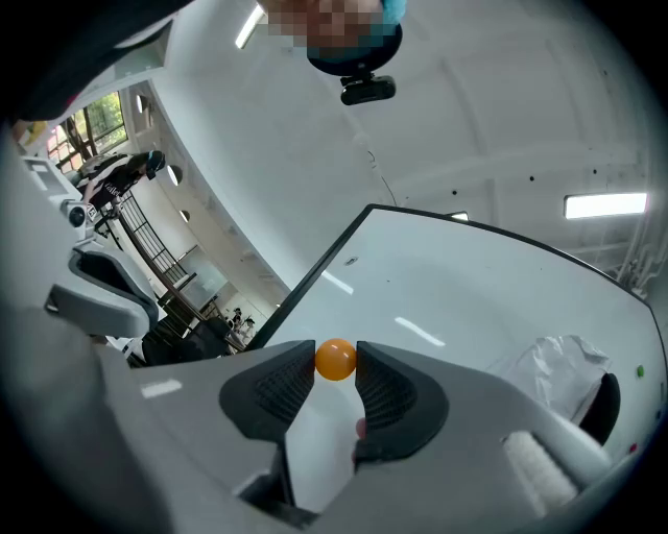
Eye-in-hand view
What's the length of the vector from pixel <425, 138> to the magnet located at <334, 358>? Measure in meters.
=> approximately 2.4 m
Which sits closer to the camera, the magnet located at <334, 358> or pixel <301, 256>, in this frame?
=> the magnet located at <334, 358>
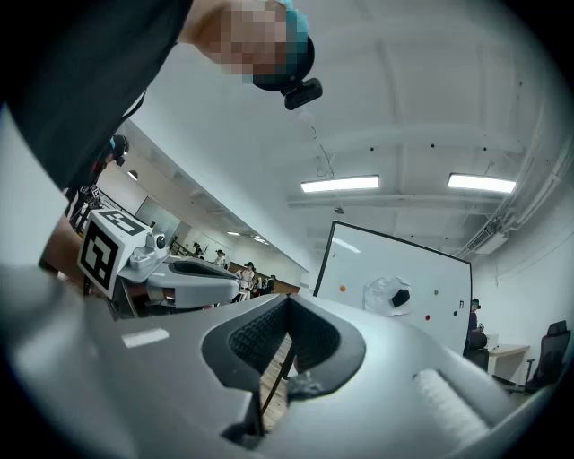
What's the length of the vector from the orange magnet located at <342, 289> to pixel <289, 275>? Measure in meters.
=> approximately 5.0 m
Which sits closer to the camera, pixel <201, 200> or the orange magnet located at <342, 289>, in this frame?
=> the orange magnet located at <342, 289>
